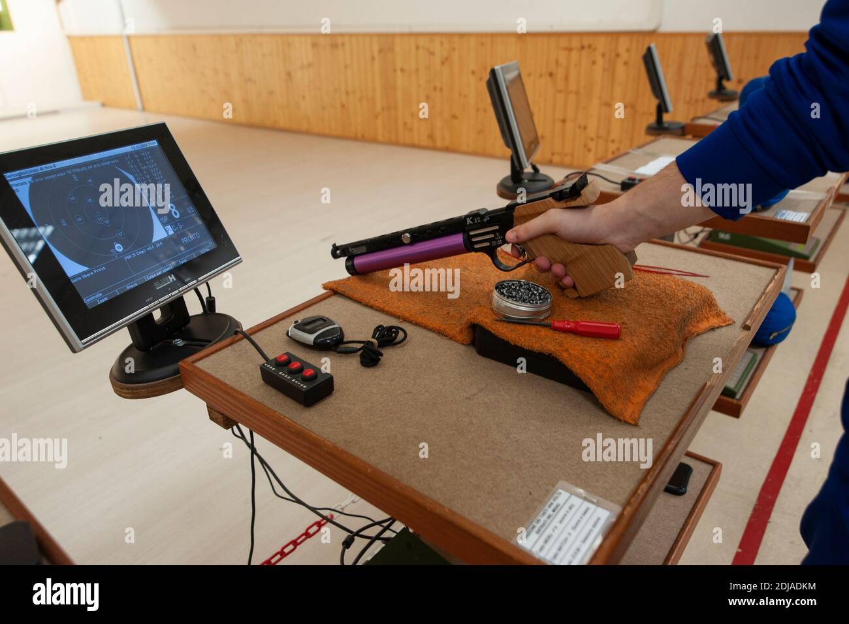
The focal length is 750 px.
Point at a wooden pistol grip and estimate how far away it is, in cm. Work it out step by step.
Location: (577, 255)
Edges: (523, 206), (616, 283)
Span in pixels = √((616 - 523)² + (283 - 206)²) = 121 px
Actual span ≈ 13.6 cm
Depth = focal length · actual span / span in pixels = 750 · 13.6 / 121 = 84.3 cm
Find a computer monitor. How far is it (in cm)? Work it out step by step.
Location: (515, 131)
Edges: (503, 65), (527, 192)
Span in pixels = √((527 - 503)² + (192 - 65)²) = 129 px
Actual span ≈ 27.8 cm
Depth = focal length · actual span / span in pixels = 750 · 27.8 / 129 = 161.6 cm
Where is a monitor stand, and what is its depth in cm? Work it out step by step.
Location: (164, 348)
Edges: (112, 389), (219, 312)
Span in pixels = √((219 - 112)² + (389 - 312)²) = 132 px
Actual span ≈ 15.9 cm
Depth = focal length · actual span / span in pixels = 750 · 15.9 / 132 = 90.3 cm
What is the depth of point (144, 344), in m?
0.905
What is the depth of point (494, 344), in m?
0.830
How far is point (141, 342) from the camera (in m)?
0.904
